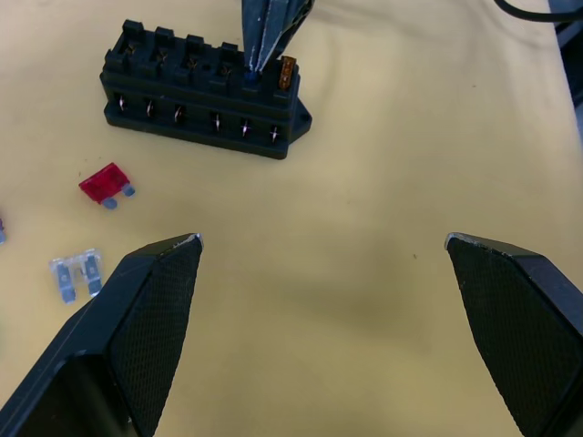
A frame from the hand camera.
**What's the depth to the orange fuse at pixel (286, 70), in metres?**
Depth: 0.176 metres.

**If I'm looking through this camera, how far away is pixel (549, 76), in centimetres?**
That's 26.4 centimetres.

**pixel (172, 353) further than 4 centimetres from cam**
yes

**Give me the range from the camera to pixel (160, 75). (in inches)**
7.0 inches, roughly.

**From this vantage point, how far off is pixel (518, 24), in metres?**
Somewhere near 0.291 metres.

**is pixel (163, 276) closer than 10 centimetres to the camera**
yes

